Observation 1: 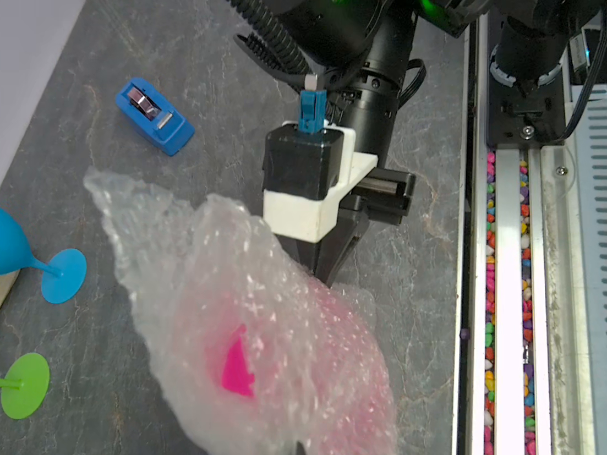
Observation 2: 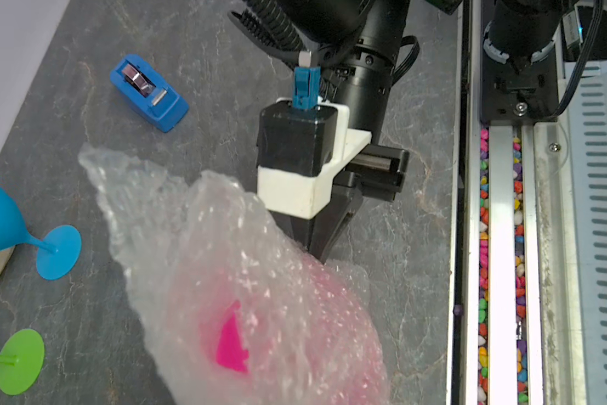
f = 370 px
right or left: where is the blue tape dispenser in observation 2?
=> Left.
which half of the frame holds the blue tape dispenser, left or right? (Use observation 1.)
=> Left.
